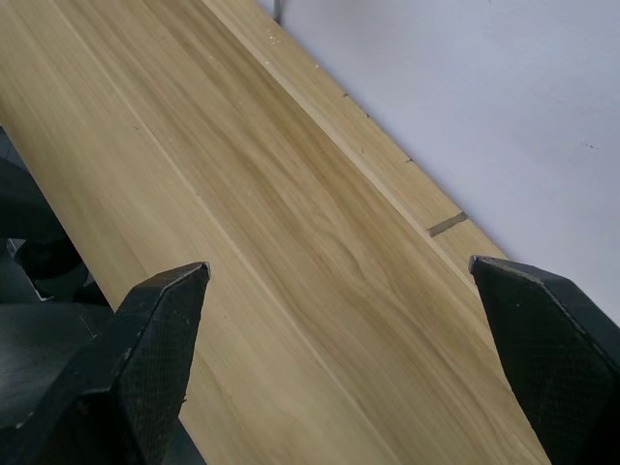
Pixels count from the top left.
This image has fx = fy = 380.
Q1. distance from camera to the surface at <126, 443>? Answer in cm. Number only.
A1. 6.1

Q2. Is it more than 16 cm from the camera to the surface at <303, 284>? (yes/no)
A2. yes

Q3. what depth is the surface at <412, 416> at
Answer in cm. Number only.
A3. 25.9

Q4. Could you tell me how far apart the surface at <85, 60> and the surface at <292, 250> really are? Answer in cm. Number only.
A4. 26.3

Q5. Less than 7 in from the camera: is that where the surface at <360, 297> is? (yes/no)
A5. no

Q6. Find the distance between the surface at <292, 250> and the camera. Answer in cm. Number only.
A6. 29.5

